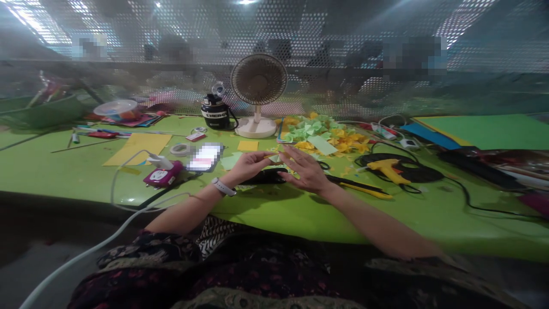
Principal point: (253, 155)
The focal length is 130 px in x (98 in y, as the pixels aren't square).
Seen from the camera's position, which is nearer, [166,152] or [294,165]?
[294,165]

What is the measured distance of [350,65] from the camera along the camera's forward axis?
5.282 feet

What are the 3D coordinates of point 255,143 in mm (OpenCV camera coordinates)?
(7, -66, 533)

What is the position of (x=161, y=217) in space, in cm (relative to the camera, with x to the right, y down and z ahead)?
(-17.2, 15.4, 25.0)

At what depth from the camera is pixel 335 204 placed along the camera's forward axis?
0.910ft

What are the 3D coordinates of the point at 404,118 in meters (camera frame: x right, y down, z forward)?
(0.695, -0.227, 0.614)

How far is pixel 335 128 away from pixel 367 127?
0.690ft

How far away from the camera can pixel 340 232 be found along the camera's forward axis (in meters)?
0.275

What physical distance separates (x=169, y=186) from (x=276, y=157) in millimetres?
305

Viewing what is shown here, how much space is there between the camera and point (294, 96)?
1009 mm

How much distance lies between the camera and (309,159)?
0.295 m

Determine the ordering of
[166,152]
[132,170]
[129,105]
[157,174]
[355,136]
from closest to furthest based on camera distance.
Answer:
[132,170] → [157,174] → [166,152] → [355,136] → [129,105]

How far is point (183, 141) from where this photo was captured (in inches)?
20.97

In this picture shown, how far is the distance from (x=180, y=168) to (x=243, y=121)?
37.8cm

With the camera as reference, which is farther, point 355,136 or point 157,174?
point 355,136

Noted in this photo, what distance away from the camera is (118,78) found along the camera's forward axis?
3.481ft

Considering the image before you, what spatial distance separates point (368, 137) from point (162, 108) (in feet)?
3.408

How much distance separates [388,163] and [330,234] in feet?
1.126

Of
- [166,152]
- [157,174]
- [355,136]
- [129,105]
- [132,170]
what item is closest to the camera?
[132,170]

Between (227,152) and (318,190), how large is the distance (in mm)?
335

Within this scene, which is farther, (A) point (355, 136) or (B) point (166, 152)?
(A) point (355, 136)

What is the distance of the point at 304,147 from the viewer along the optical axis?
1.662 feet

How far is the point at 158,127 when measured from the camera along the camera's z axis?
0.617m
